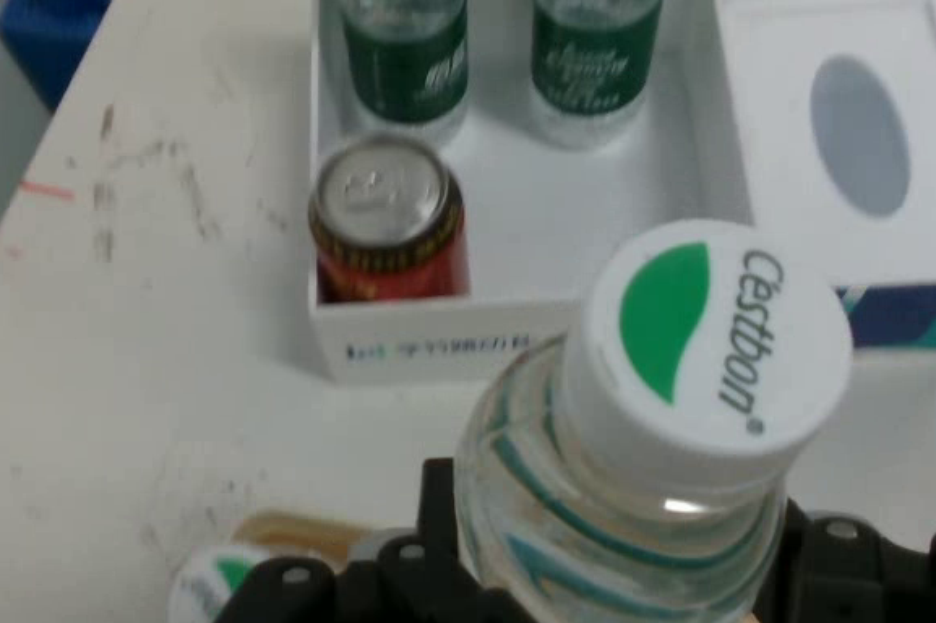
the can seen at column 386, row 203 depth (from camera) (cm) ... 38.8
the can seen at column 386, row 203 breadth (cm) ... 6.2
